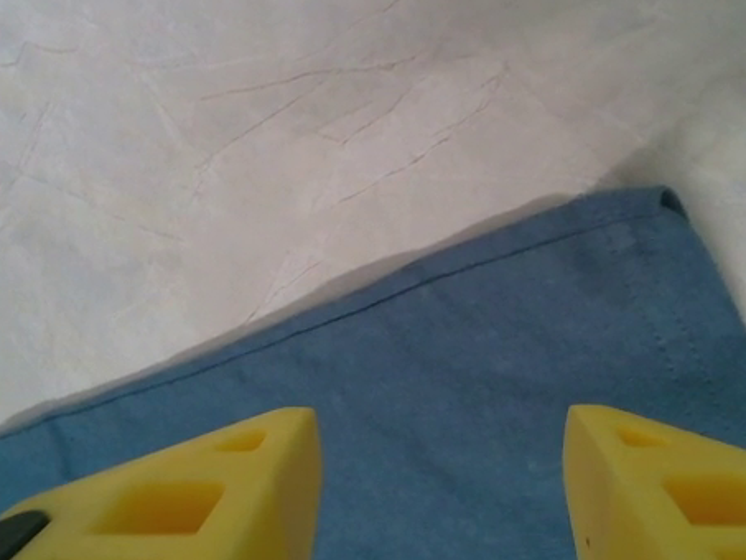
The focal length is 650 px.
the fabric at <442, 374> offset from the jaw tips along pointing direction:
0.06 meters
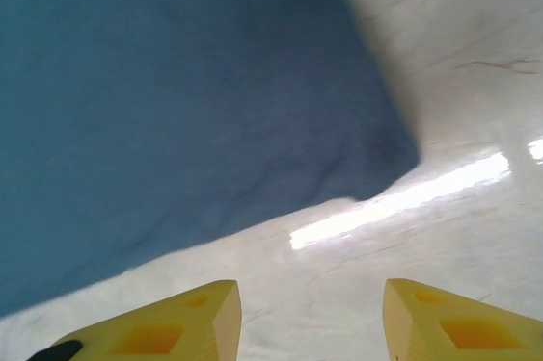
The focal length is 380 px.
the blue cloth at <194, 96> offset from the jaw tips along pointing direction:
0.07 meters
